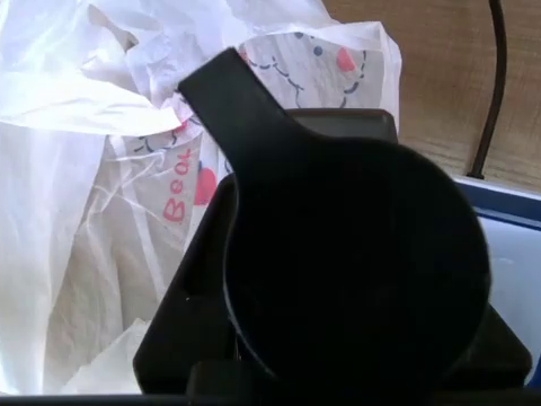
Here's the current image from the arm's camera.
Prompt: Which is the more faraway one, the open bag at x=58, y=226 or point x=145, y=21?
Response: the open bag at x=58, y=226

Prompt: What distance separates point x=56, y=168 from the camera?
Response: 25.9 cm

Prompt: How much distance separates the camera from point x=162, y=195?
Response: 27.2 cm

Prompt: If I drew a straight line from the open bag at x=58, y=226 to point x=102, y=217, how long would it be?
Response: 3.1 cm

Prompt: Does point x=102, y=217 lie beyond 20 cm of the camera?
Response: yep

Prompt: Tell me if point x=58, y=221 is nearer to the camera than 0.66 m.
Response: yep

